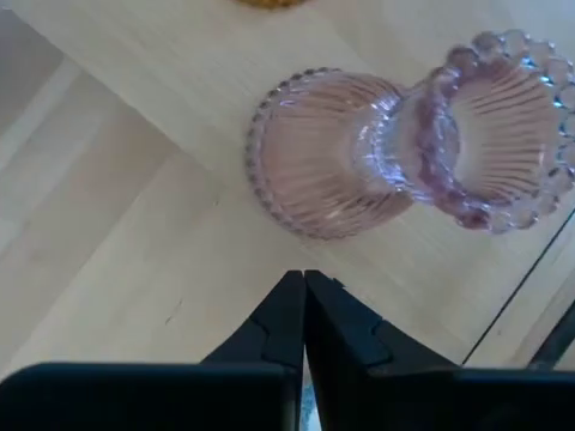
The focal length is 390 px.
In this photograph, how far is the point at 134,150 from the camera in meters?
0.280

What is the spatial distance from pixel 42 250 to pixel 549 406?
306mm

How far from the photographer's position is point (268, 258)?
1.045 feet

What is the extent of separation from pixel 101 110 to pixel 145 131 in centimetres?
3.3

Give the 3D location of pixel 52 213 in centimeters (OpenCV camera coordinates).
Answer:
(-16.9, -0.1, 26.7)

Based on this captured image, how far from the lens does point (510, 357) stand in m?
0.207

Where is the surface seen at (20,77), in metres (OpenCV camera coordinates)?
(-0.182, -0.095, 0.253)

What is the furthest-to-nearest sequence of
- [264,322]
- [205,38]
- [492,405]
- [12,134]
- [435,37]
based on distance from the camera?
[12,134], [435,37], [205,38], [264,322], [492,405]

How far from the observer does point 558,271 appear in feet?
0.699

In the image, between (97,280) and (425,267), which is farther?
(97,280)

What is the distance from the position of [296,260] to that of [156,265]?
113 mm

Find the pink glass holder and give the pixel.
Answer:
(411,138)

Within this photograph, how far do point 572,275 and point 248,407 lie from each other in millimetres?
238

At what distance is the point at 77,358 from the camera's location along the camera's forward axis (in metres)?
0.281

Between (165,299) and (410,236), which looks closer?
(410,236)

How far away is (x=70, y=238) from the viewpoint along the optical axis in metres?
0.272

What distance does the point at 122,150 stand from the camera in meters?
0.277

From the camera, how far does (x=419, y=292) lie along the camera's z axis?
0.188 metres
